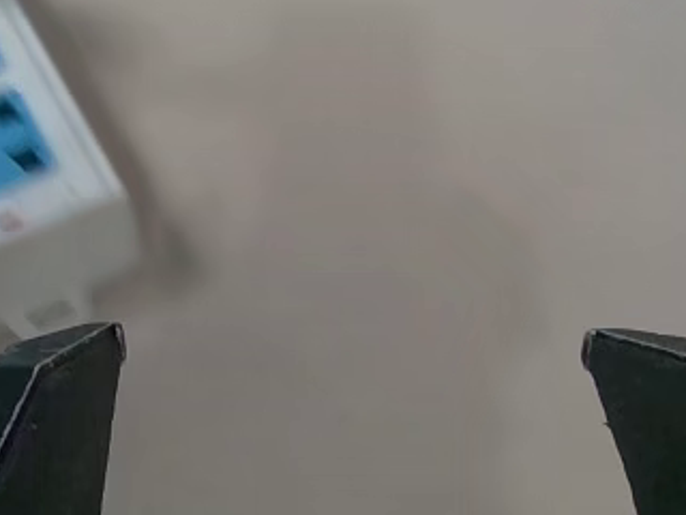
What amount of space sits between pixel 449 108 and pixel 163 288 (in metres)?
0.106

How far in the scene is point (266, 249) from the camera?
23.1 centimetres

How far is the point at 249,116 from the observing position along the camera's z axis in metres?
0.256

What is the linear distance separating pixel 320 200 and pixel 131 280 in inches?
2.27

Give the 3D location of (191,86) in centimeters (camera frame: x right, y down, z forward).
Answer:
(-4.7, -5.3, 26.1)

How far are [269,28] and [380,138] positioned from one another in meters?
0.057

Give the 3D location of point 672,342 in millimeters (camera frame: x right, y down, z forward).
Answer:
(34, 9, 91)

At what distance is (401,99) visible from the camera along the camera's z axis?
0.871ft

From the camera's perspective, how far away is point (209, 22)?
0.909 ft

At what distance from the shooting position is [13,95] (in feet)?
0.718

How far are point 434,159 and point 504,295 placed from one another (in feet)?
0.161

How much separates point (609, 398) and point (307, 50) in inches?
7.79

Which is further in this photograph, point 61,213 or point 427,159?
point 427,159

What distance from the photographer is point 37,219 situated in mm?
198

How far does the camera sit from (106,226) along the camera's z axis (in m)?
0.211

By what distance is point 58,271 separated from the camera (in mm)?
211

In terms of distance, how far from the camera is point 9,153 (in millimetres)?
208

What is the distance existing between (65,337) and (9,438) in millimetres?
22

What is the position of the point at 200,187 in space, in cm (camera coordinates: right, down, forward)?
(-4.1, -2.0, 24.0)
